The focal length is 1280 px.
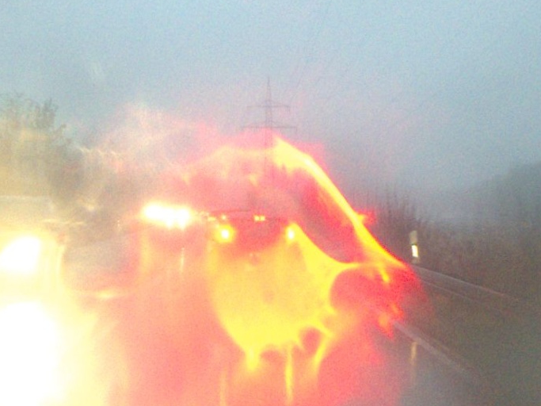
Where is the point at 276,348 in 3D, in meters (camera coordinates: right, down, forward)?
(0.10, 2.33, 21.56)

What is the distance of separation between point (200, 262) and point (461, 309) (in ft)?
16.5

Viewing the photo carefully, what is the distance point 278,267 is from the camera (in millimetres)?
21582

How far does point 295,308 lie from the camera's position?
21.6 meters

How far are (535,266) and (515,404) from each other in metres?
4.53

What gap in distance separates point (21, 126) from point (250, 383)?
1048 inches

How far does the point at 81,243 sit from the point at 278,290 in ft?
12.6

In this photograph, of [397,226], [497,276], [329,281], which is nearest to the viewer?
[497,276]

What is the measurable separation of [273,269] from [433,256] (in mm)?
2900

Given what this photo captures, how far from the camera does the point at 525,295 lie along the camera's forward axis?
14.6m

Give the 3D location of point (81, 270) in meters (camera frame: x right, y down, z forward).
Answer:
(-3.44, 1.17, 23.26)

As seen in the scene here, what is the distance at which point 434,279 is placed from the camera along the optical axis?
22454 millimetres

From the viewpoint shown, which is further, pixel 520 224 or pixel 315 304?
pixel 315 304

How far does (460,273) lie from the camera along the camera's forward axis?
18520mm

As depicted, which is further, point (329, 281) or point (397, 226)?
point (397, 226)

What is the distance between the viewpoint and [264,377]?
71.2 ft

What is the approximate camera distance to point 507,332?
16088mm

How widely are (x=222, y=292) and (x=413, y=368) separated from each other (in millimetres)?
3641

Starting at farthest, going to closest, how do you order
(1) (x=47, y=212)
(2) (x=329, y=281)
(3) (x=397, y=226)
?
(3) (x=397, y=226) → (1) (x=47, y=212) → (2) (x=329, y=281)

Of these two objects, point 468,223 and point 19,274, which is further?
point 19,274

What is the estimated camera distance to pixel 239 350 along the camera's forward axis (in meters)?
21.5

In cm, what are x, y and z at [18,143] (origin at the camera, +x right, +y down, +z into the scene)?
(-909, -202, 4607)

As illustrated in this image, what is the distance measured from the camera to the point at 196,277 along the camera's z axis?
2168 centimetres
